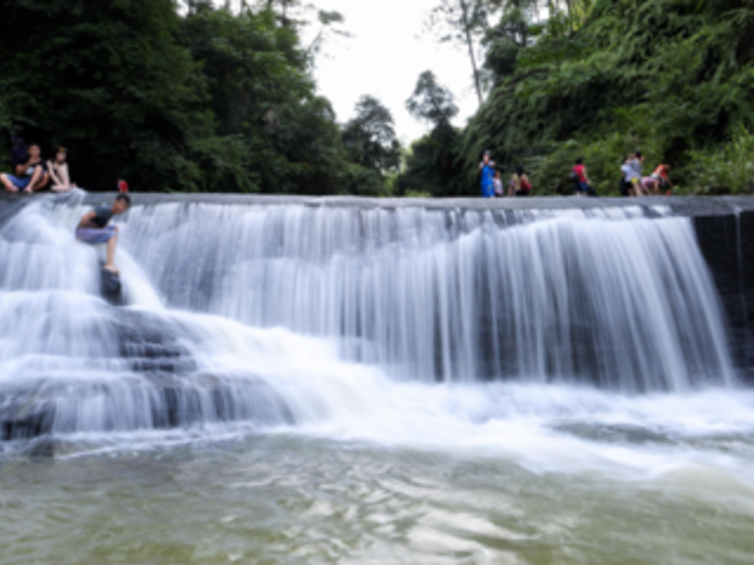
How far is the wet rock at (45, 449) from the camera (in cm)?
400.0
